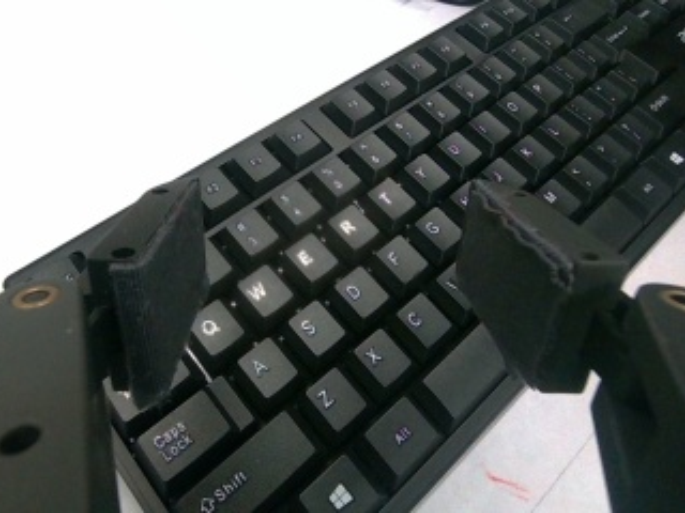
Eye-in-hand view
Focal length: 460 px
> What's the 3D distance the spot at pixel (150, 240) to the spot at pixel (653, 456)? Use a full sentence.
The spot at pixel (150, 240) and the spot at pixel (653, 456) are 8.0 cm apart.
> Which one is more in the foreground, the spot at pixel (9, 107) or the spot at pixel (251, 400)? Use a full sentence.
When the spot at pixel (9, 107) and the spot at pixel (251, 400) are compared by distance to the camera, the closer is the spot at pixel (251, 400).
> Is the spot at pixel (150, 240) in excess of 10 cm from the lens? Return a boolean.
False
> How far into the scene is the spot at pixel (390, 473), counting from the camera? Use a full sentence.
From the viewpoint of this photo, the spot at pixel (390, 473) is 12.7 cm away.
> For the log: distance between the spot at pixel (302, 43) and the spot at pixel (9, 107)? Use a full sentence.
The 3D distance between the spot at pixel (302, 43) and the spot at pixel (9, 107) comes to 13.5 cm.
